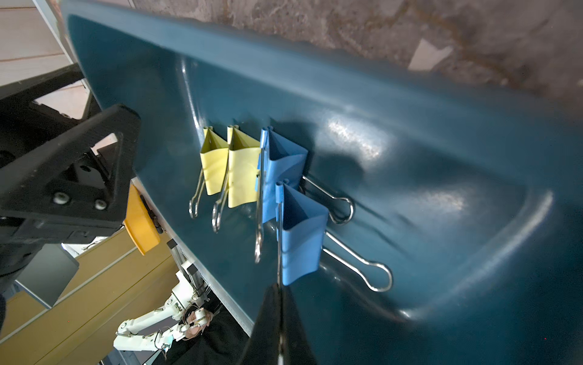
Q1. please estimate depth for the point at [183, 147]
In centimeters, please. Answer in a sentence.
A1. The z-distance from the camera to the point at [183, 147] is 18.9 cm.

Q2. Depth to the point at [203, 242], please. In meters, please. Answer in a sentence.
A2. The distance between the lens and the point at [203, 242] is 0.189 m.

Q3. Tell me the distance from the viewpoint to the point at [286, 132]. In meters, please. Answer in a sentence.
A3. From the viewpoint of this photo, the point at [286, 132] is 0.123 m away.

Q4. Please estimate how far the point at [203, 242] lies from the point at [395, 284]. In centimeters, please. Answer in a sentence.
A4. A string stretched from the point at [203, 242] to the point at [395, 284] would measure 15.6 cm.

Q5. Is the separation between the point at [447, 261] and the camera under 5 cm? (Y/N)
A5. N.

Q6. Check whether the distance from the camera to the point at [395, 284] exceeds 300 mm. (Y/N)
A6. N.

